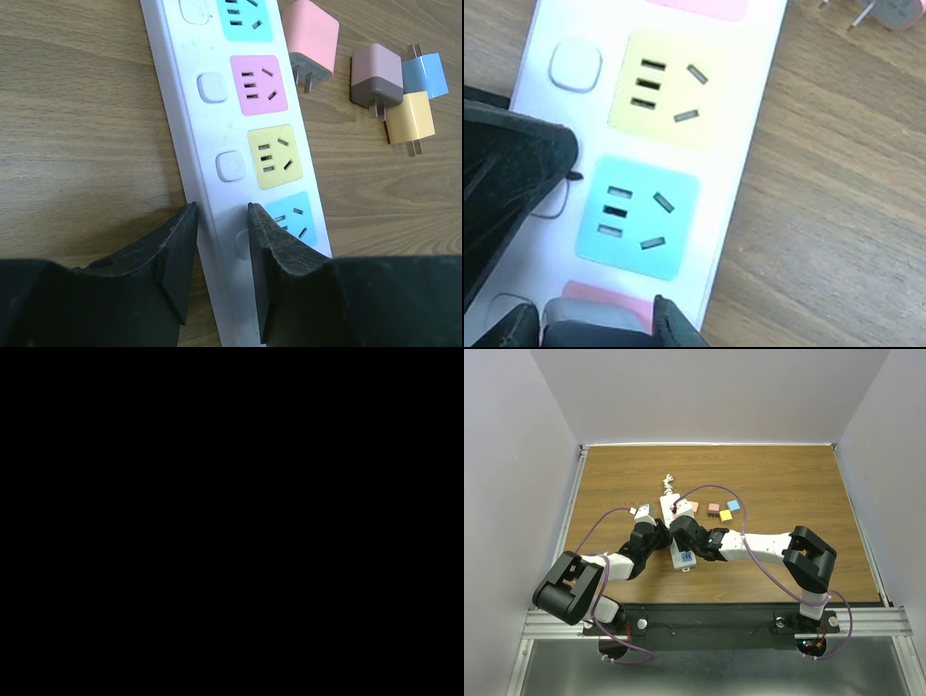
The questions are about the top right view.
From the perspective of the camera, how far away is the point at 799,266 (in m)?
0.213

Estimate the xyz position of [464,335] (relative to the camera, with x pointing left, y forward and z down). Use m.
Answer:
(0.075, 0.174, 0.053)

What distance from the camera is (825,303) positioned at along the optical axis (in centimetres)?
21.3

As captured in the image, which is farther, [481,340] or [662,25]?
[662,25]

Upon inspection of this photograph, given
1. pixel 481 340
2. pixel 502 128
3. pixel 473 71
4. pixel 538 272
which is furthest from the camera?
pixel 473 71

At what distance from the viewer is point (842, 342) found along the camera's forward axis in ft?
0.694

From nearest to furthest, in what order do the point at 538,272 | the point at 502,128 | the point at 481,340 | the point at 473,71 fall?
1. the point at 481,340
2. the point at 502,128
3. the point at 538,272
4. the point at 473,71

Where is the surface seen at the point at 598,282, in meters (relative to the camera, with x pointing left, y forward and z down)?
(0.031, 0.178, 0.035)

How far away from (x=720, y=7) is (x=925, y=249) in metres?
0.113

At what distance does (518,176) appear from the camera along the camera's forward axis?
15.5cm

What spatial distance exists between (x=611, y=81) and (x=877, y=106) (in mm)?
99

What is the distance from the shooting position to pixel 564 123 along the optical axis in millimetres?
183

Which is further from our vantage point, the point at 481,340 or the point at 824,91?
the point at 824,91

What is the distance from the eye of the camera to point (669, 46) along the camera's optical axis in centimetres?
18.7

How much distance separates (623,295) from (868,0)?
134 mm

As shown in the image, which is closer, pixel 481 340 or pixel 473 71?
pixel 481 340

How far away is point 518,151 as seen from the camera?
6.01 inches

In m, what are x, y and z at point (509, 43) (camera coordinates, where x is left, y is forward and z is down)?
(0.070, 0.214, -0.049)

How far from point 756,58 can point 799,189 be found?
0.176ft

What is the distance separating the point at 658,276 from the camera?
0.180 m

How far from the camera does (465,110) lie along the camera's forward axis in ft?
0.422

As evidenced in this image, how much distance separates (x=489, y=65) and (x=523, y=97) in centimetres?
4.0

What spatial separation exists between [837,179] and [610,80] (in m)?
0.091
